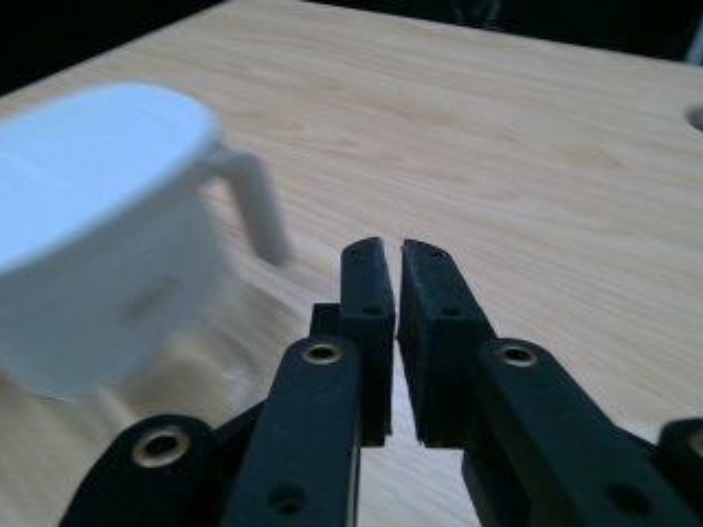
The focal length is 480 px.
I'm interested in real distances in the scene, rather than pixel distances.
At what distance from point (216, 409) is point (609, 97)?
356mm

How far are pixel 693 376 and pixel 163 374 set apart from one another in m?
0.230

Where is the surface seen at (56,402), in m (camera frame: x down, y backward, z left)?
(0.062, -0.213, 0.132)

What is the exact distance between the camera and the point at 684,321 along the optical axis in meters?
0.216

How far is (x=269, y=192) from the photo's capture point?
7.47 inches

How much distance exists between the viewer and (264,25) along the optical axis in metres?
0.520

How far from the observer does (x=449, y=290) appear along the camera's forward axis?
3.28 inches

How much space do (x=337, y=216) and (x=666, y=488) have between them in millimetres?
249

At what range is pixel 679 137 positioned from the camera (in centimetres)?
31.9

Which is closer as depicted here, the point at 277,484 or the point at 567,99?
the point at 277,484

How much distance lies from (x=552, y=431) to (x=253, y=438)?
34 millimetres

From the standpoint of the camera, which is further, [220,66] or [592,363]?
[220,66]

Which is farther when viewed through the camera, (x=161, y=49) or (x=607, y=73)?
(x=161, y=49)

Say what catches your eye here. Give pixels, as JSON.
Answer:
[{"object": "white lid", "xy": [53, 264]}]

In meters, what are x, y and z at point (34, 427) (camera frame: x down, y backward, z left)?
(0.071, -0.205, 0.137)

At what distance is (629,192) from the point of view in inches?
11.13

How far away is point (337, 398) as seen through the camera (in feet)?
0.202

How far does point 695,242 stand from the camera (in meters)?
0.250
